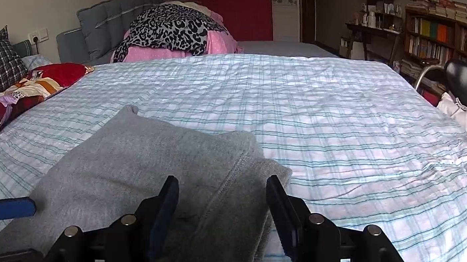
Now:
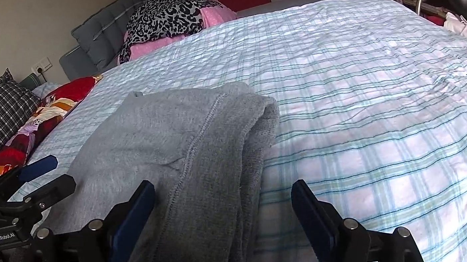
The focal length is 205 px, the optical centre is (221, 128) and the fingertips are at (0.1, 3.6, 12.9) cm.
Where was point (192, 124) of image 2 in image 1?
[211, 179]
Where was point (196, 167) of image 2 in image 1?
[212, 226]
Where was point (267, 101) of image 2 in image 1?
[289, 174]
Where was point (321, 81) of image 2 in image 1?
[322, 147]
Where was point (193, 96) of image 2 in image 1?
[214, 145]
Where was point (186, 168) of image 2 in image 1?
[201, 225]
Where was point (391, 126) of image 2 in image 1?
[382, 208]
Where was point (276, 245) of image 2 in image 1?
out of view
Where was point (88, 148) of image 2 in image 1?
[74, 158]
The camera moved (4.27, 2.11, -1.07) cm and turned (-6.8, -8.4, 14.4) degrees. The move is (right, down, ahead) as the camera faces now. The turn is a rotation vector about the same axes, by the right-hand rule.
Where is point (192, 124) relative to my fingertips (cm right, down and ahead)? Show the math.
Match in image 1: (211, 179)
Lens distortion: small
With the camera's turn undone = (211, 179) rotated by (6.8, 8.4, -14.4) degrees = (251, 151)
Parallax in x = 251 - 192 = 59 px
Pixels from centre = 251 - 221 = 30 px
Depth = (focal length * move right - pixels from centre * move ahead) / parallax = (205 * 4.27 - 30 * (-1.07)) / 59 = (875.35 - (-32.1)) / 59 = 907.45 / 59 = 15.4 cm
Right of the camera = (x - centre x) * depth / focal length = (192 - 221) * 15.4 / 205 = -2.2 cm
Down from the camera = (y - centre y) * depth / focal length = (124 - 128) * 15.4 / 205 = -0.3 cm
Offset = (right, down, depth) - fingertips = (-2.2, -0.3, 15.4) - (0.1, 3.6, 12.9) = (-2.3, -3.9, 2.5) cm
Would the fingertips close on that exact spot? no
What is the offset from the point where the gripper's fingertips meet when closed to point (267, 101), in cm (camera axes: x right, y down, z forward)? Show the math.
Match in image 1: (289, 174)
Lens distortion: small
With the camera's turn undone = (289, 174) rotated by (6.8, 8.4, -14.4) degrees = (330, 128)
Parallax in x = 330 - 267 = 63 px
Pixels from centre = 330 - 221 = 109 px
Depth = (focal length * move right - pixels from centre * move ahead) / parallax = (205 * 4.27 - 109 * (-1.07)) / 63 = (875.35 - (-116.63)) / 63 = 991.98 / 63 = 15.7 cm
Right of the camera ~ 3.7 cm
Down from the camera ~ -2.1 cm
Offset = (right, down, depth) - fingertips = (3.7, -2.1, 15.7) - (0.1, 3.6, 12.9) = (3.6, -5.7, 2.8) cm
Would the fingertips close on that exact spot? no
